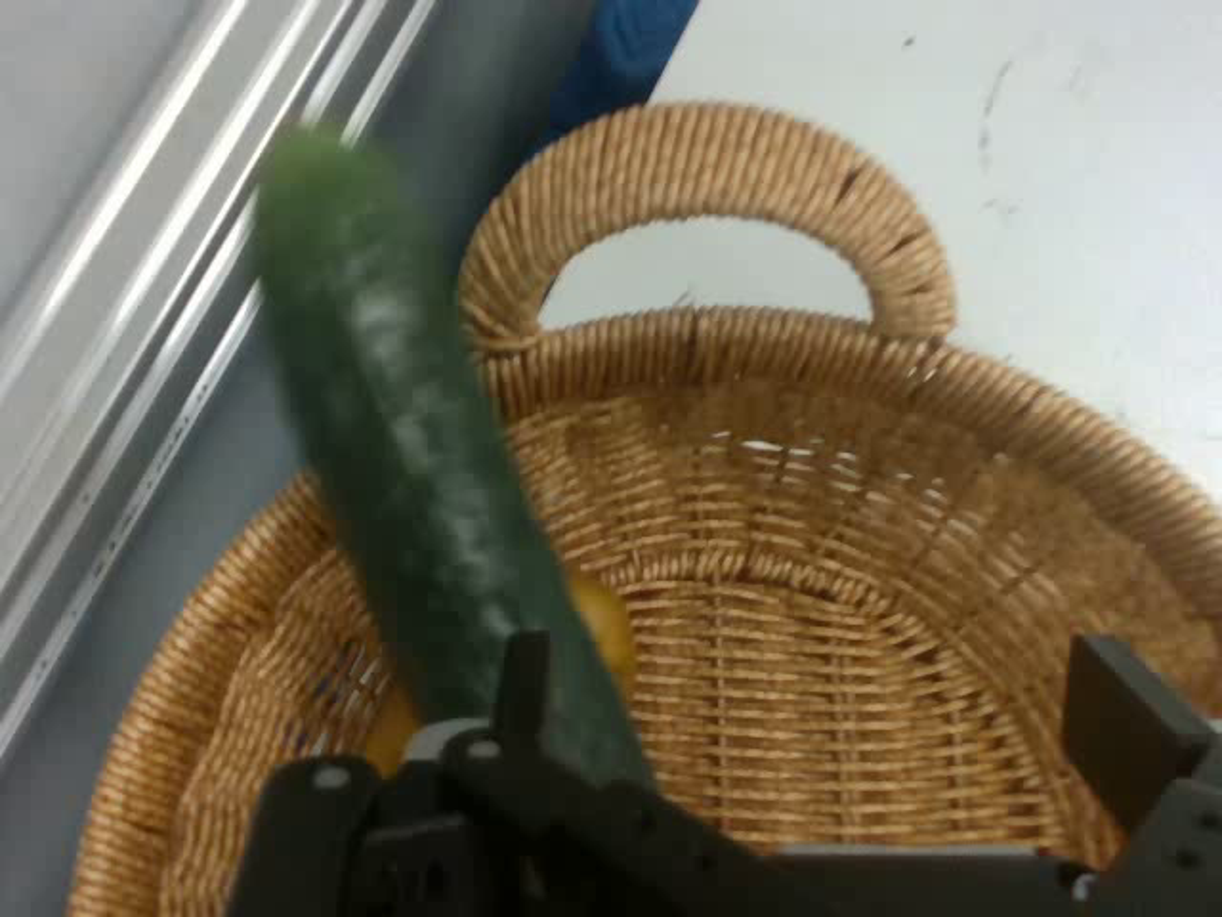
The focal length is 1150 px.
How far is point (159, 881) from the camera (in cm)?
25.7
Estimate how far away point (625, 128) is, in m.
0.229
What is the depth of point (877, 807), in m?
0.292
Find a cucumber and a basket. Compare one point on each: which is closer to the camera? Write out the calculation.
Cucumber: pixel (392, 411), depth ≈ 21.7 cm
Basket: pixel (860, 530), depth ≈ 30.4 cm
Depths: 21.7 < 30.4
Closer: cucumber
